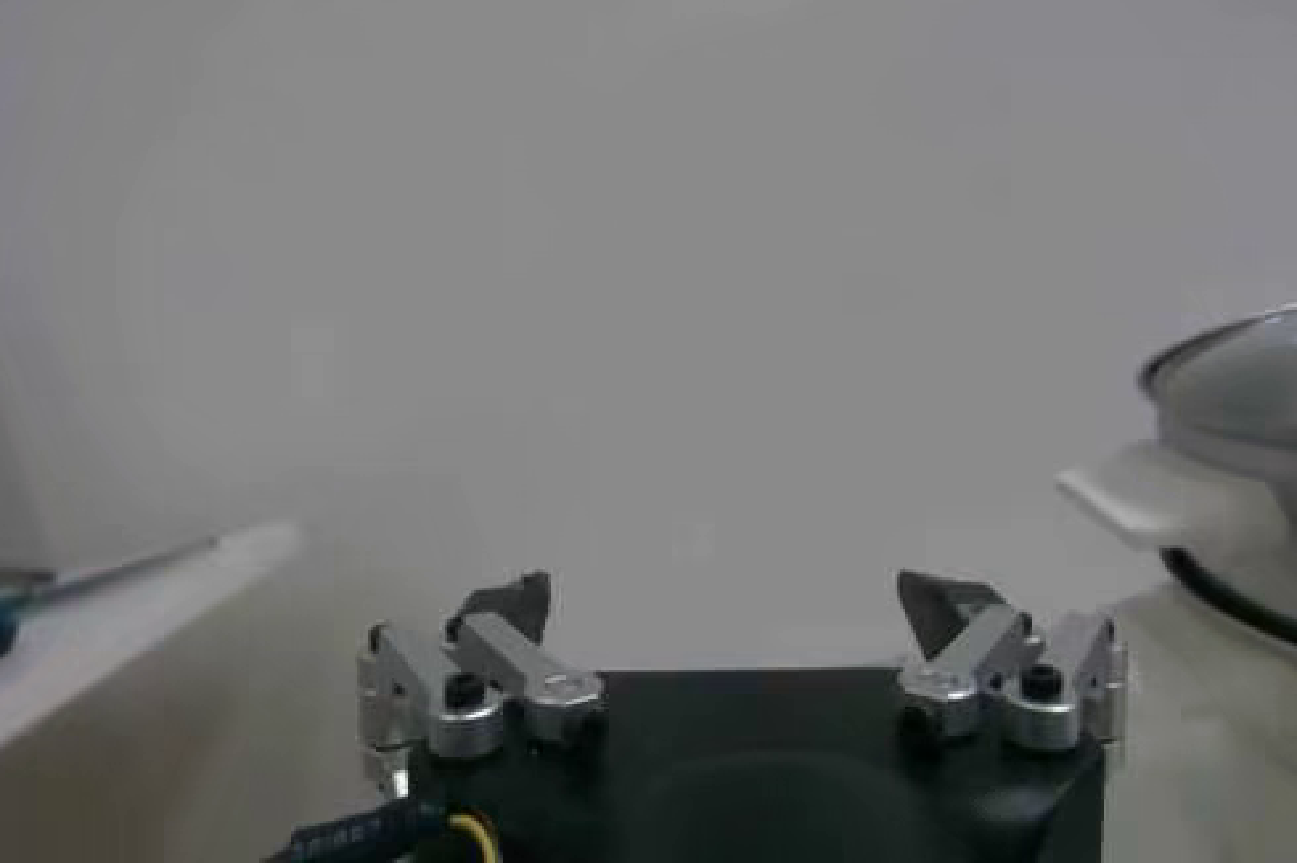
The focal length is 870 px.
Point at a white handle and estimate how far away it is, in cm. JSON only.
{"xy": [1168, 501], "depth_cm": 28.4}
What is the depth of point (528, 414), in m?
0.64
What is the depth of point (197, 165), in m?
0.63
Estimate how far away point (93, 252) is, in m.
0.65
